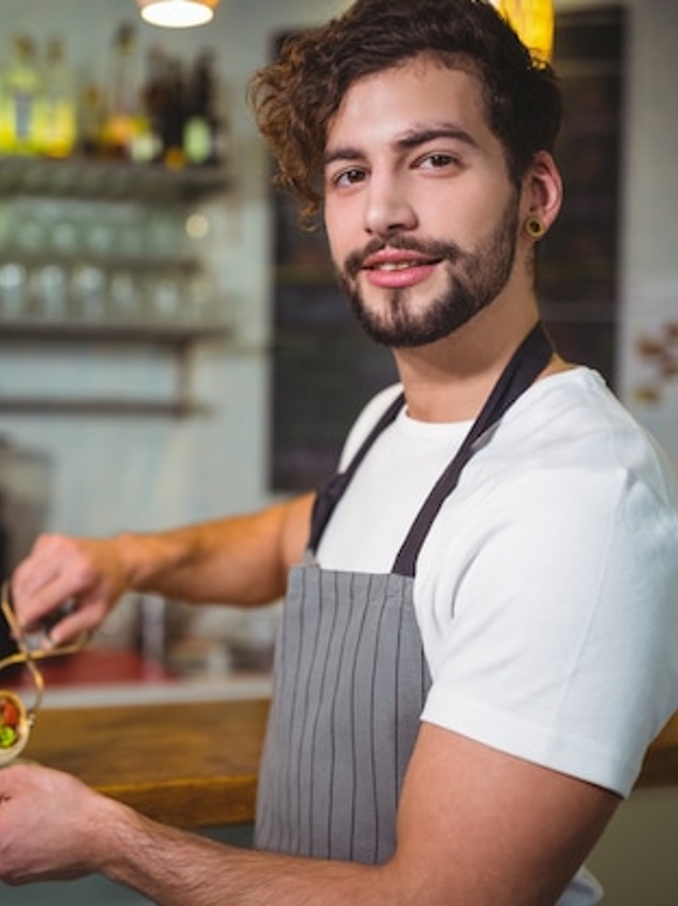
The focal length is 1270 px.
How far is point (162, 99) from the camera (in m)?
3.94
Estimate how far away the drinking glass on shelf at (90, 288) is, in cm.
381.8
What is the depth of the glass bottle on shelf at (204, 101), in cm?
390.2
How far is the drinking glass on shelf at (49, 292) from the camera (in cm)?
379.1
